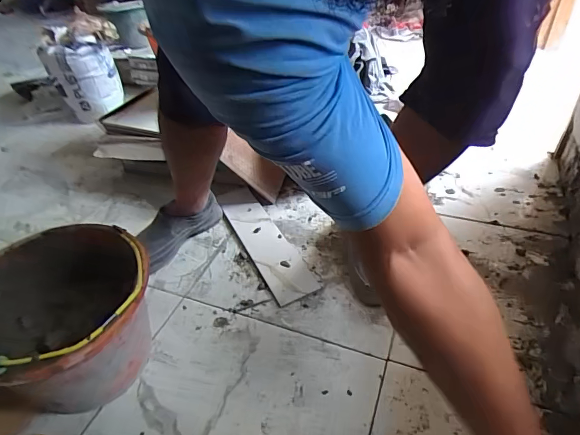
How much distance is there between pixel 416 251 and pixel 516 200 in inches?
28.27

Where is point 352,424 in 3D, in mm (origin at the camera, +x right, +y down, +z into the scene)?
(90, 302, 565)

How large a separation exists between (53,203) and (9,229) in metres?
0.124

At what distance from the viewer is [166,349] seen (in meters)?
0.684

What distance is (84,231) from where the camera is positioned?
26.59 inches

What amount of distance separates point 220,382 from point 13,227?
0.815 metres

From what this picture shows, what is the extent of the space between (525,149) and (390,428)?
89.8 centimetres

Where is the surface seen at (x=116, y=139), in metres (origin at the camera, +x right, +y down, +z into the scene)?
(-0.488, -0.219, 1.090)

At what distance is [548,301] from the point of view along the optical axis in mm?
701

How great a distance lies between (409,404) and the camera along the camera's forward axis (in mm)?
583

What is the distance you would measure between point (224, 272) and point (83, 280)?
261 mm

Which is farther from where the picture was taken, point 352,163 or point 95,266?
point 95,266

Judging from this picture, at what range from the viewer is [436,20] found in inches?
20.19

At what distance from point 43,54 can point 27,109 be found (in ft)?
1.457

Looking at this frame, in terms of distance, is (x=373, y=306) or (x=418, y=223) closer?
(x=418, y=223)

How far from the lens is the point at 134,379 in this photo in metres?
0.637

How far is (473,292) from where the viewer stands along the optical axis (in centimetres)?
34.3

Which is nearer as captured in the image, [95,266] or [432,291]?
[432,291]

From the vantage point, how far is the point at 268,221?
0.916 meters

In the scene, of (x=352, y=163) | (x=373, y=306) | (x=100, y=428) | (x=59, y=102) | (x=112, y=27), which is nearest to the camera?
(x=352, y=163)

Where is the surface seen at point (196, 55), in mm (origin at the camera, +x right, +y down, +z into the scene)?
(-60, -104, 250)

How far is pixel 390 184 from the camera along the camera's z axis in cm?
31.2

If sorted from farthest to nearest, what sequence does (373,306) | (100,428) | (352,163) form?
(373,306) → (100,428) → (352,163)
